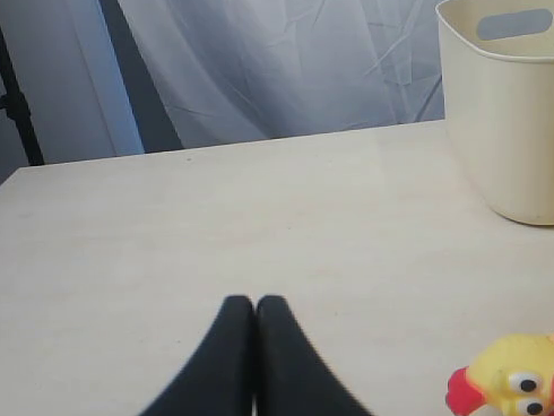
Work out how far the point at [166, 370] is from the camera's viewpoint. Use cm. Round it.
39 cm
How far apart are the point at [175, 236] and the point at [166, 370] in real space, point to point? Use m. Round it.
0.17 m
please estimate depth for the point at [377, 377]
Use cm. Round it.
36 cm
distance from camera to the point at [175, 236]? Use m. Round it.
0.54 m
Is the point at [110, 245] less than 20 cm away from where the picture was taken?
no
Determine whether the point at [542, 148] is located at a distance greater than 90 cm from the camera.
no
